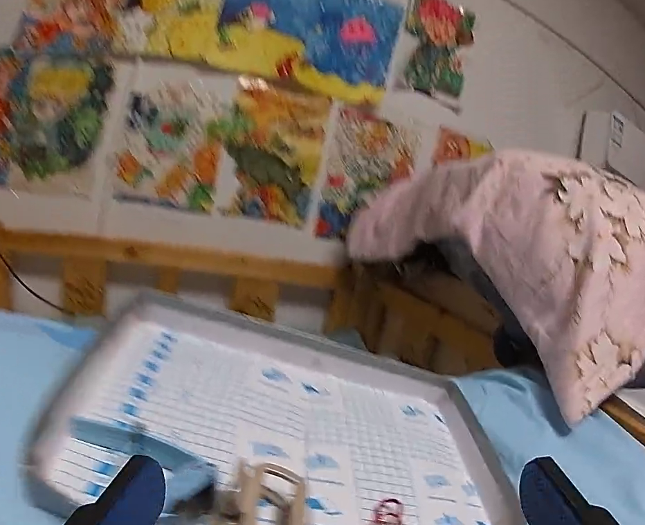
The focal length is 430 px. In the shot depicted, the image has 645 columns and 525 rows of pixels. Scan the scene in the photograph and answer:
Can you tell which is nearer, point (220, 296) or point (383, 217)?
point (383, 217)

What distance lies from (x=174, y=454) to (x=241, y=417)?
0.284ft

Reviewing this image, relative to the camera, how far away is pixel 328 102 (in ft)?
3.624

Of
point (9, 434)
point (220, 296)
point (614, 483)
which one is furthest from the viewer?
point (220, 296)

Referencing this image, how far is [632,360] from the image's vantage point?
42.2cm

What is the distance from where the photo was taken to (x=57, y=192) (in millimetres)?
934

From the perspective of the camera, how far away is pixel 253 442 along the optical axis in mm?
298

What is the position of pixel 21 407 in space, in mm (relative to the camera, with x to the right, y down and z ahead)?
(-213, 89, 231)

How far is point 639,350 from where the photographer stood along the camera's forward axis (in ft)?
1.424

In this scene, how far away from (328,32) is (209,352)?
3.274 feet

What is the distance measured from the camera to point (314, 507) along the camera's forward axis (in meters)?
0.255

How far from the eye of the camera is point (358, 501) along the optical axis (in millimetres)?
272

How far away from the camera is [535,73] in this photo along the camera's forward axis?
1278mm

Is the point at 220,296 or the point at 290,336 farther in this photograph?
the point at 220,296

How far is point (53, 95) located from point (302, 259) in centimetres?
82.7

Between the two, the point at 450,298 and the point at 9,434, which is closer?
the point at 9,434

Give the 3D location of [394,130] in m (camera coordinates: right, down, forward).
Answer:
(0.198, -0.383, 1.174)

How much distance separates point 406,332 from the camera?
97.4 cm

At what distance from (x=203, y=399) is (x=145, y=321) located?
0.122 m

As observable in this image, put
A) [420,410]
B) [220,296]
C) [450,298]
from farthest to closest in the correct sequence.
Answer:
[220,296] → [450,298] → [420,410]

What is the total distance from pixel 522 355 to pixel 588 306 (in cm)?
17.1

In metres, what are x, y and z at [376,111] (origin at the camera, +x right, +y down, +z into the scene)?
(0.145, -0.431, 1.148)

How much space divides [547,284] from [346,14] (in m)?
0.950
